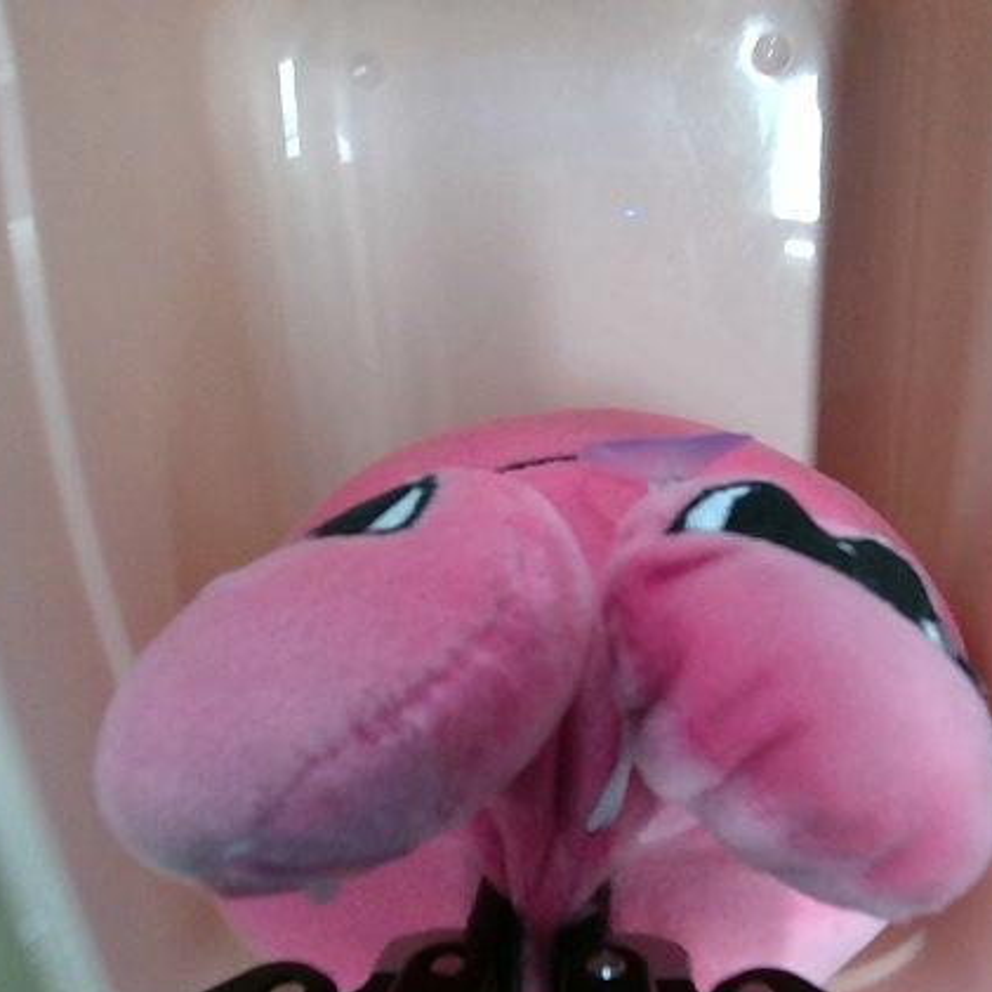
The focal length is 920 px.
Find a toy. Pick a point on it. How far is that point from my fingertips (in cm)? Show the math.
Where the fingertips would meet: pixel (556, 901), depth ≈ 16.4 cm
Toy: pixel (566, 653), depth ≈ 11.7 cm
Ahead = object depth − fingertip depth = 11.7 − 16.4 = -4.7 cm
Right of the fingertips ≈ 0.4 cm
Down from the fingertips ≈ -4.9 cm
Total distance = √(ahead² + right² + down²) = √((-4.7)² + 0.4² + (-4.9)²) = 6.8 cm
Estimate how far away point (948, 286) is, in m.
0.242
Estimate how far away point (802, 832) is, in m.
0.106
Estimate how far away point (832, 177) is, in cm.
26.3
